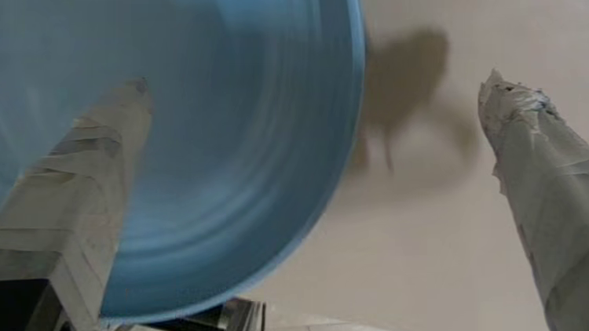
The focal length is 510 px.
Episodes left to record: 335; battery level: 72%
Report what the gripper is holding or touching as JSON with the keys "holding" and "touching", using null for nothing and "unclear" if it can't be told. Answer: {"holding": null, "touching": "unclear"}
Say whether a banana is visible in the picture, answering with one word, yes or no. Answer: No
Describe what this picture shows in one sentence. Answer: A close, slightly blurry view shows two gripper fingers wrapped in pale tape, with a round blue dish-like object near the left one and a plain light surface behind.
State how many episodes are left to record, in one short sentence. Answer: There are 335 episodes left to record.
Measure how far the plate at column 49, row 34 and the point at column 283, row 149 are from each other. In centimeters, please. Answer: 8.4 centimeters.
